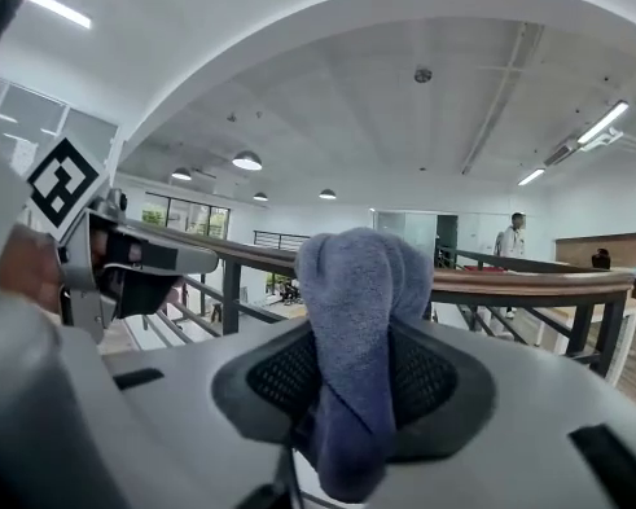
Please report the distance between the lens and pixel (450, 100).

~2.20m

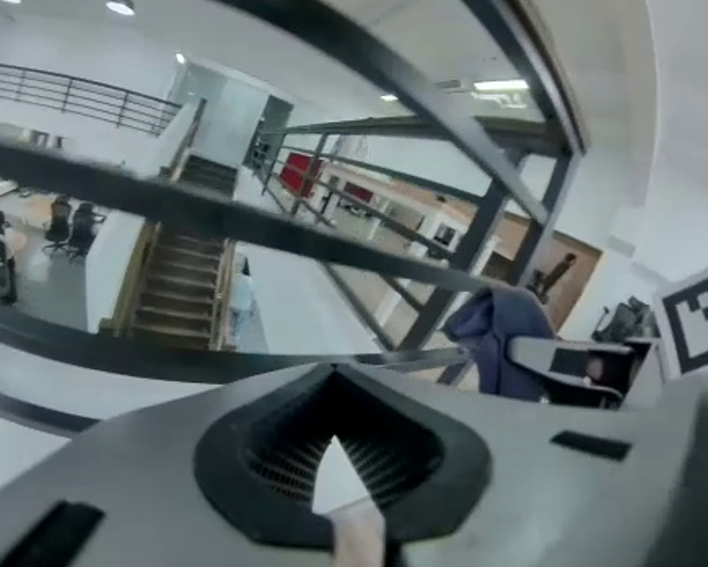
Please report the distance between the lens and pixel (134, 328).

~2.70m

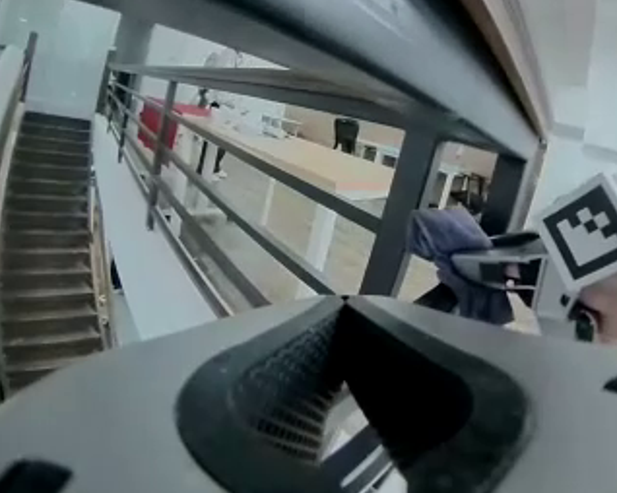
Please report the distance between the lens and pixel (249, 82).

~0.70m

